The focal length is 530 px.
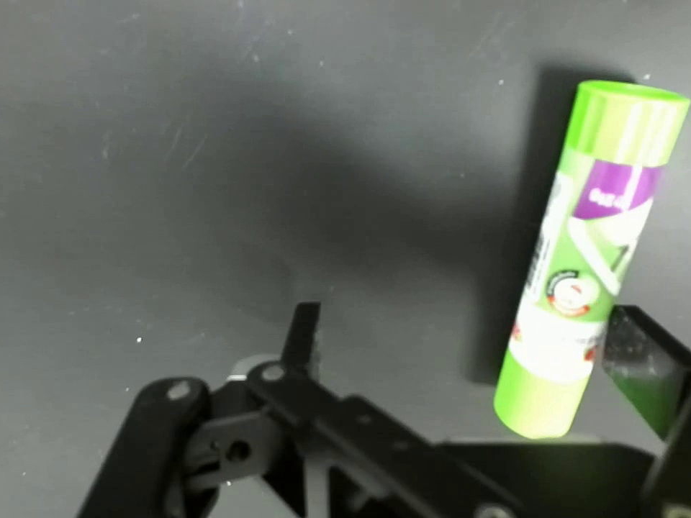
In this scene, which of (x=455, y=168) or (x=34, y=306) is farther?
(x=34, y=306)

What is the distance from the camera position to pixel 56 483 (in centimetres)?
21.0

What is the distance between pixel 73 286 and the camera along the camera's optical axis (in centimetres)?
17.0

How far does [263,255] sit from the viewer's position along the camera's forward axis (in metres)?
0.165

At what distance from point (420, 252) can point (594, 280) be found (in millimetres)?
51

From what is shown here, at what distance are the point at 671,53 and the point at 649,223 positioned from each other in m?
0.050

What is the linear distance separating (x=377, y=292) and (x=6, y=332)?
122 mm

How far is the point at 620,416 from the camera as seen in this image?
0.196 m

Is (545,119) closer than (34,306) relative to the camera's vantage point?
Yes

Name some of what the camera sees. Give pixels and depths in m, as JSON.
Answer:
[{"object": "glue stick", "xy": [582, 252], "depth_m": 0.142}]

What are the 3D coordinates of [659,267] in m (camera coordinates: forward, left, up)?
(0.168, -0.102, -0.003)

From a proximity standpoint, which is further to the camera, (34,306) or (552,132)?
(34,306)

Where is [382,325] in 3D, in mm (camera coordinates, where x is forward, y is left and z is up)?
(177, -13, -22)

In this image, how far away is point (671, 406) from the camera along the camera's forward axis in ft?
0.406

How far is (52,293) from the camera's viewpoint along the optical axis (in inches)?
6.75

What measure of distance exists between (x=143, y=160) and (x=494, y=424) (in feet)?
0.500

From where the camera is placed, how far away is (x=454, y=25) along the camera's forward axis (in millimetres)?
136

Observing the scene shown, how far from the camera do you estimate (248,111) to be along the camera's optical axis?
146 millimetres
